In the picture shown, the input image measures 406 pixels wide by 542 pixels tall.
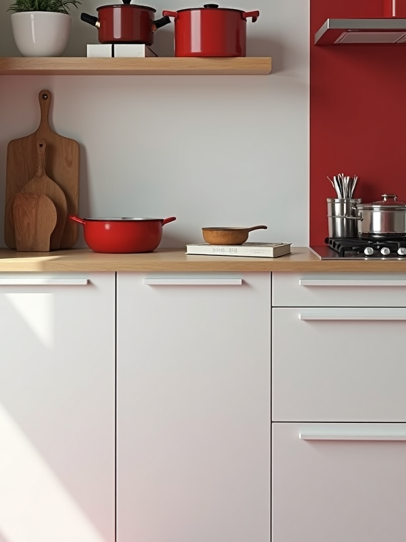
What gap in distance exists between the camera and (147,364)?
2451mm

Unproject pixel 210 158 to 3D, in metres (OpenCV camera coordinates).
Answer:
(0.03, -0.42, 3.00)

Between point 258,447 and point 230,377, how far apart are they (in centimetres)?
23

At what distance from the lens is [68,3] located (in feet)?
9.75

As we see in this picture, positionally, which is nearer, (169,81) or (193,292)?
(193,292)

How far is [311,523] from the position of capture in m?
2.47

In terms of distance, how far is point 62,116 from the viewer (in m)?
3.00

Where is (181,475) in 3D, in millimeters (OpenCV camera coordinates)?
(-67, 624, 2467)

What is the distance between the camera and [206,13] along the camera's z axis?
269 centimetres

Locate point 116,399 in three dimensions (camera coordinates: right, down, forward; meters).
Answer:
(-0.26, 0.39, 2.46)

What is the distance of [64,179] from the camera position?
2990 millimetres

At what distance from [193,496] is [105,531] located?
0.30 meters

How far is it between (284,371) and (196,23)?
46.9 inches

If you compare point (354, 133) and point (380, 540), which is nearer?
point (380, 540)

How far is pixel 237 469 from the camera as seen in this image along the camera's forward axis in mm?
2467

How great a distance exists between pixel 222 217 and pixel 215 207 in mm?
43

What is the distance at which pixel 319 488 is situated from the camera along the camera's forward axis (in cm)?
246

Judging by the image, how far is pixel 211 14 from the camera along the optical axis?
8.81ft

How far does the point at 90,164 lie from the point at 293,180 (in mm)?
760

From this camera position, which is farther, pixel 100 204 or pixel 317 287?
pixel 100 204

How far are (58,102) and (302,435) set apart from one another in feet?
4.95
